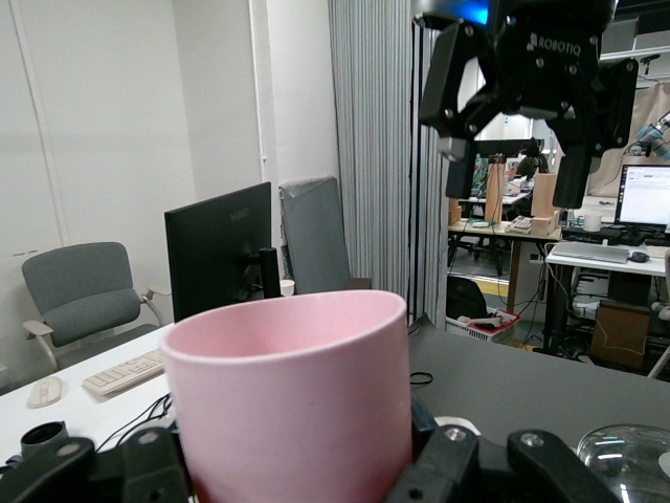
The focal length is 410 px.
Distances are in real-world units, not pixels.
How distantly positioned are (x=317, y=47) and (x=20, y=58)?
1.471 metres

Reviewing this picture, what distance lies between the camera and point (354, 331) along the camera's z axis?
149mm

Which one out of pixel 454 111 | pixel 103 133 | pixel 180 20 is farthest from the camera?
pixel 180 20

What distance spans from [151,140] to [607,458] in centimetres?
252.1

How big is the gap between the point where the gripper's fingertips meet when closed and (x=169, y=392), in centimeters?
94.4

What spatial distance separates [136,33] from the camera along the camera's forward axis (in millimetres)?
2227

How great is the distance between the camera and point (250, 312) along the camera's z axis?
0.514 feet

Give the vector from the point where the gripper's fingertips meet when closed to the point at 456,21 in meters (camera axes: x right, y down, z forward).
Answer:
(0.083, -0.206, 0.083)

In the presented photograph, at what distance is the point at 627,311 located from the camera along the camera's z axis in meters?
2.324

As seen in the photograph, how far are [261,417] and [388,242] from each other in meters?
2.501

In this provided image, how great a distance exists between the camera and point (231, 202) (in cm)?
89.9

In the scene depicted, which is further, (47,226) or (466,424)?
(47,226)

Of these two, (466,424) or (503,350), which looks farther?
(503,350)

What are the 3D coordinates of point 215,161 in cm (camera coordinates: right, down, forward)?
(-75.5, -57.3, 247.6)

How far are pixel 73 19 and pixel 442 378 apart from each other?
234.0cm

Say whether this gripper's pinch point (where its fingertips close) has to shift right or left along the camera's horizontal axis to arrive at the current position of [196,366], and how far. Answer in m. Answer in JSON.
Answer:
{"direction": "left", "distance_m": 0.022}

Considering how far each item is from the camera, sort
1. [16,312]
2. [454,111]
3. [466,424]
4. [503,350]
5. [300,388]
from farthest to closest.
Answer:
[16,312], [503,350], [466,424], [454,111], [300,388]

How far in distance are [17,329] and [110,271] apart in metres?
0.467

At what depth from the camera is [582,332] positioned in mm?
2587

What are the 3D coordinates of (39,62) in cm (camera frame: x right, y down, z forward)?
(-139.1, -89.8, 187.2)

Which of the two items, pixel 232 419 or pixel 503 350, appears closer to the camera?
pixel 232 419

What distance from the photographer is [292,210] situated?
2.287m

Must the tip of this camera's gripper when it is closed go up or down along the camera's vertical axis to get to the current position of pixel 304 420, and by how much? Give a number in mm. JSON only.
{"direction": "up", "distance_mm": 24}

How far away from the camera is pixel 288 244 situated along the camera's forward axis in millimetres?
2304

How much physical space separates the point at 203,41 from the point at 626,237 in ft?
8.445

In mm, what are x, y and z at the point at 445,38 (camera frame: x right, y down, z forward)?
(69, -139, 259)

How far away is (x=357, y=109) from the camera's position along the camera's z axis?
2.474 metres
